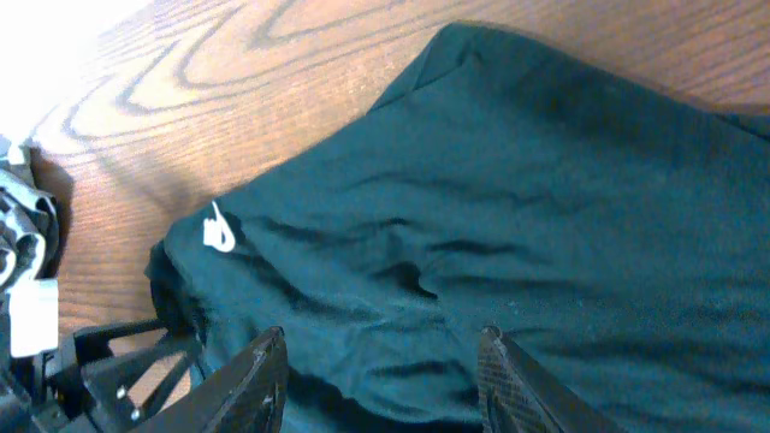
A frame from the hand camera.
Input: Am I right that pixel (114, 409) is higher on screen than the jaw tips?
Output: No.
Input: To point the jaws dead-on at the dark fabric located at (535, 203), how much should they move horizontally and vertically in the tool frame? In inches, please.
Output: The sideways and vertical offset from the gripper's axis to the dark fabric located at (535, 203) is 3.8 in to the right and 1.0 in down.
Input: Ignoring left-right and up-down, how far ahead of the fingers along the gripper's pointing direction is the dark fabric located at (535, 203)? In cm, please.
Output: The dark fabric located at (535, 203) is 15.4 cm ahead.
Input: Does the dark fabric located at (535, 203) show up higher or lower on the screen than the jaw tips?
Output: In the image, the dark fabric located at (535, 203) appears higher than the jaw tips.
